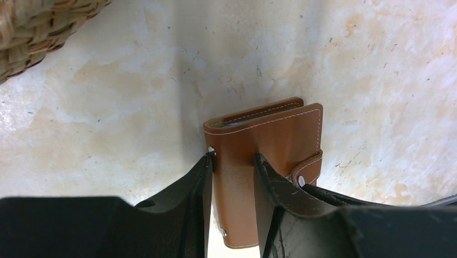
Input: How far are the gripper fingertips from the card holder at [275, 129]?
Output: The fingertips are 3.3 centimetres from the card holder at [275, 129].
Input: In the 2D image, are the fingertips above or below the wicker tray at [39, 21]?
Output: In the 2D image, the fingertips are below the wicker tray at [39, 21].
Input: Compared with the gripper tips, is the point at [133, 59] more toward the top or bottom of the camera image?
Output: The point at [133, 59] is closer to the top edge than the gripper tips.
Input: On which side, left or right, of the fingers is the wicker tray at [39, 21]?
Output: I'd say left.
